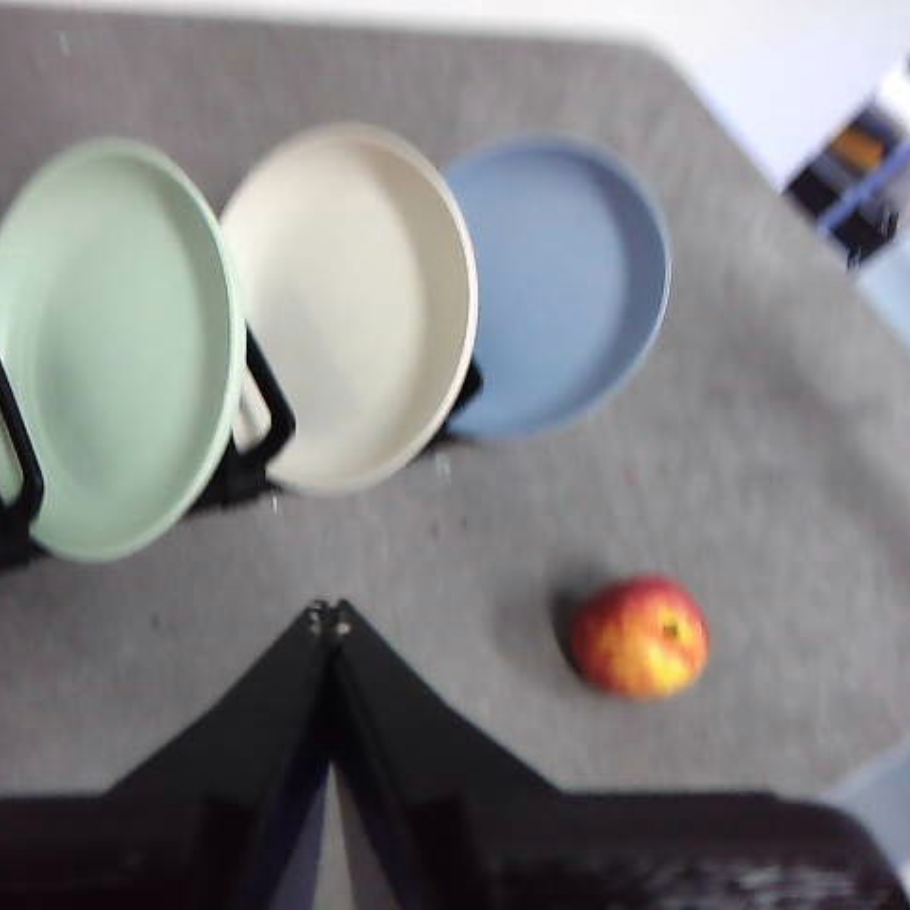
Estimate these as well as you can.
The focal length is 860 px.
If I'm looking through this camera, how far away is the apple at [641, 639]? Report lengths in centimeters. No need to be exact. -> 50 centimeters or so.
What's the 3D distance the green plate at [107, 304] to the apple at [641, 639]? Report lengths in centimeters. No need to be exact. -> Best guess: 35 centimeters.
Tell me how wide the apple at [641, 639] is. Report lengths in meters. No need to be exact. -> Just about 0.08 meters.
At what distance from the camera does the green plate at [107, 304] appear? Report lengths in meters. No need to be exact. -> Estimated at 0.44 meters.
